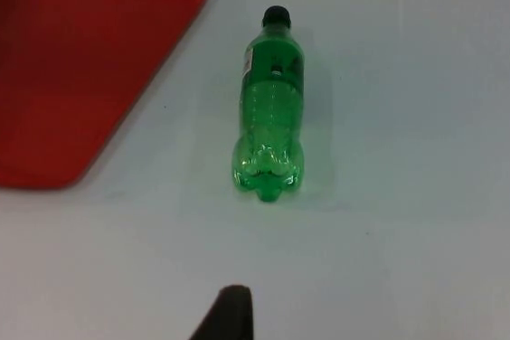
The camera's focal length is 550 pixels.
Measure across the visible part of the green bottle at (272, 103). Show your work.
Actual size ≈ 5.6 cm
Endpoints: (240, 103), (302, 103)
Size in pixels = 302 − 240 = 62 px
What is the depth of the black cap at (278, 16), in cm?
59.4
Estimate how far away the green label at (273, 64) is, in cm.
52.2
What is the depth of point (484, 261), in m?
0.442
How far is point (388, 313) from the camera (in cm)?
41.4
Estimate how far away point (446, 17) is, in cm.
65.6
